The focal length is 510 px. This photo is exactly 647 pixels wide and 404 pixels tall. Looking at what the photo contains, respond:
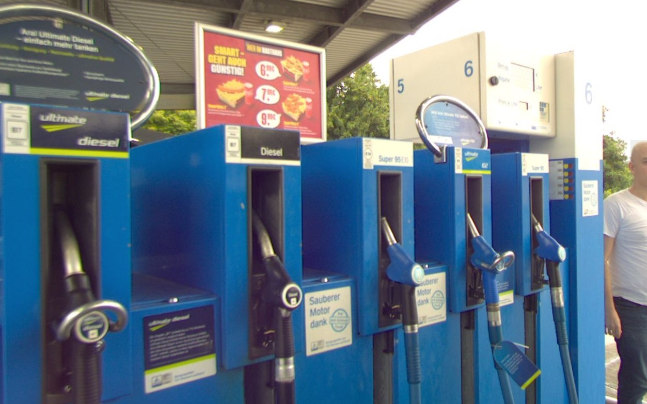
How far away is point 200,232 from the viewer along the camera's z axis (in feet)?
7.99

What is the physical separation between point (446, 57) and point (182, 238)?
1.43 meters

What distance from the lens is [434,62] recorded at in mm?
2019

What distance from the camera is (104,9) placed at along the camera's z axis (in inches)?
40.8

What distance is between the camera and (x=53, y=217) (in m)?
1.50

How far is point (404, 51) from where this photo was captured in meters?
2.19

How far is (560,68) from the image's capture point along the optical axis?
2149 mm

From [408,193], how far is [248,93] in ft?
2.19

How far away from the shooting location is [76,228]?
1.48 meters

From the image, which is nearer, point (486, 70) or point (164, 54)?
point (164, 54)

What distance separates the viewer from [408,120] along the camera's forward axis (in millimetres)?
1559

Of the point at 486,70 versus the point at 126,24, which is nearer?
the point at 126,24

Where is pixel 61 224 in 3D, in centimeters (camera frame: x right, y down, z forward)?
(-73, 6, 150)

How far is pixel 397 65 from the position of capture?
2.27 m

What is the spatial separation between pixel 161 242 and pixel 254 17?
123 centimetres

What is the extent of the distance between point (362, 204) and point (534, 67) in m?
0.88

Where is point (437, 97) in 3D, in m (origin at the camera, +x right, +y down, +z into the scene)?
(0.39, -0.34, 1.73)

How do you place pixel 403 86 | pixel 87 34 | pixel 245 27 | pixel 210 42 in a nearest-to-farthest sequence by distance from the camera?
1. pixel 87 34
2. pixel 245 27
3. pixel 210 42
4. pixel 403 86

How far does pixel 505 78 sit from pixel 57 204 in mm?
1621

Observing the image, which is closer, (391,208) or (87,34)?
(87,34)

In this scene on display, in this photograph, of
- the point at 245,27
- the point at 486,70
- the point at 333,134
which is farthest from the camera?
the point at 486,70

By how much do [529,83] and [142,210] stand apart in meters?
1.69

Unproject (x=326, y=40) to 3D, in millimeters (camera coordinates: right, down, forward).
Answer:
(12, -455, 1499)
